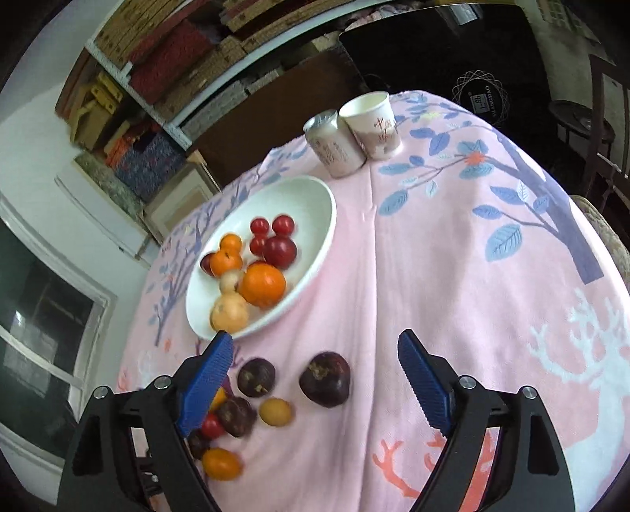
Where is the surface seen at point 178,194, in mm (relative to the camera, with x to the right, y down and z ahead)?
(-772, -413, 1160)

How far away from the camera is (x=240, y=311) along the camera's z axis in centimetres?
22.8

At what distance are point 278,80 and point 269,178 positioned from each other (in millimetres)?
708

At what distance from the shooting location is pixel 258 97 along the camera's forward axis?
2.813 ft

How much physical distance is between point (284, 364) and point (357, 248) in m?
0.135

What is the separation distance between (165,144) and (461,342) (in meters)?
1.528

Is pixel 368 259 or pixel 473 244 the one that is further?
pixel 368 259

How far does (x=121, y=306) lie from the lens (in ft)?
3.539

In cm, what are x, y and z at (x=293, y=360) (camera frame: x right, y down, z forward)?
(-2.1, 8.5, 21.3)

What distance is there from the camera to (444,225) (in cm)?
19.5

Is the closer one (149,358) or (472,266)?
(472,266)

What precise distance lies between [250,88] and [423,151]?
3.346 feet

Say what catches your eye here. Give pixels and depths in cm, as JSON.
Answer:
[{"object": "mangosteen", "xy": [325, 379], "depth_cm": 16.7}]

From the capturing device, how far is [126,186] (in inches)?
47.96

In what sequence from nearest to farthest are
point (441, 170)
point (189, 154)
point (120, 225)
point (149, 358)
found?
point (441, 170) → point (149, 358) → point (189, 154) → point (120, 225)

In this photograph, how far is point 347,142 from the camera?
29.8 cm

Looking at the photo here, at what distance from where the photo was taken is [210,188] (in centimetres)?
112.9

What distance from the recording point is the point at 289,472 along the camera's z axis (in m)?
0.149
